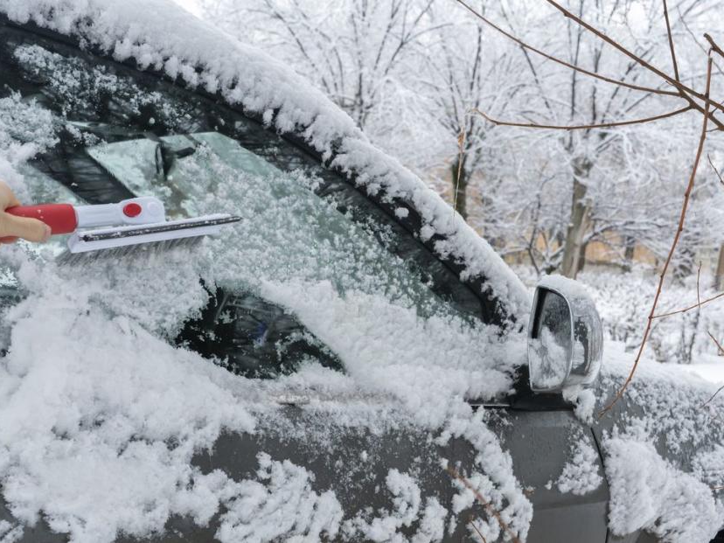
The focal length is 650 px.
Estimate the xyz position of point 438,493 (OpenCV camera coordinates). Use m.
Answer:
(0.17, 0.50, 1.47)

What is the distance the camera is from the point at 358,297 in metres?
1.59

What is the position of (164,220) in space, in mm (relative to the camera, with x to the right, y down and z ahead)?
(-406, -105, 1395)

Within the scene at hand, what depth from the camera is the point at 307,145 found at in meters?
1.53

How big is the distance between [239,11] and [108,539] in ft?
38.0

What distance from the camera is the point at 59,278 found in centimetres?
135

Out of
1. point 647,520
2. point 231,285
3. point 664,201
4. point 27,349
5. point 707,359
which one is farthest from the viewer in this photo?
point 664,201

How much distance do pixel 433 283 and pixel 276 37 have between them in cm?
1099

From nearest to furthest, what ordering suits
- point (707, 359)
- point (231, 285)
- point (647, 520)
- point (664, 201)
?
point (231, 285)
point (647, 520)
point (707, 359)
point (664, 201)

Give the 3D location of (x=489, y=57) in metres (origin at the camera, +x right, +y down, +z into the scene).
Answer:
(2.45, -4.11, 12.42)

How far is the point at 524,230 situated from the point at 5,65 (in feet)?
55.7

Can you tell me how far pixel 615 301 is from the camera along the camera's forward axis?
36.5 ft

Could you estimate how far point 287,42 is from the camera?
11616mm

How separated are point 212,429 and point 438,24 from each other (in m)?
11.5

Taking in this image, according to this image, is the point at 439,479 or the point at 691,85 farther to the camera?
the point at 691,85

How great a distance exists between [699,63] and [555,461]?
1228 cm

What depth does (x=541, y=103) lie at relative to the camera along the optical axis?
40.7 feet

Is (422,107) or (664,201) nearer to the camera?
(422,107)

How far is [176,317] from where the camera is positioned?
1429 mm

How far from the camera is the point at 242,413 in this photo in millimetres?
1357

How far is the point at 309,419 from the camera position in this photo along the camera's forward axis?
4.69 feet

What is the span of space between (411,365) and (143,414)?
24.4 inches

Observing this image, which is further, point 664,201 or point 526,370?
point 664,201
